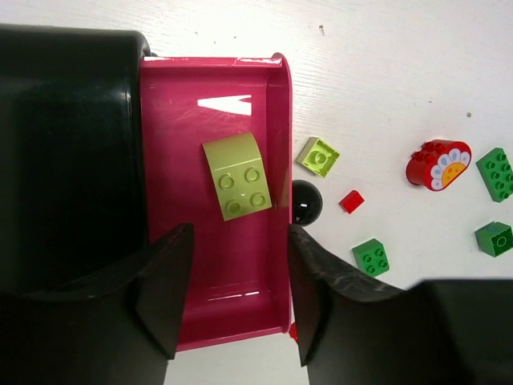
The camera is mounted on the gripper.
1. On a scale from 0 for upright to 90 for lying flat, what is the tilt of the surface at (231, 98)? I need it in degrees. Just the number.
86
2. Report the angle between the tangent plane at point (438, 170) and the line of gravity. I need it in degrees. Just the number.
89
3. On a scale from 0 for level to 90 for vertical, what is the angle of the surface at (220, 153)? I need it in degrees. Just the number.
41
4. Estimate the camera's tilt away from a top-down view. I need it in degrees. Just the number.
17
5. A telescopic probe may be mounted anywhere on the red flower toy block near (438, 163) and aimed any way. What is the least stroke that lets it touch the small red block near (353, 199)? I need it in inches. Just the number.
2
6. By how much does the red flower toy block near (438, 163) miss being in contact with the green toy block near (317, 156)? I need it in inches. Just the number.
4
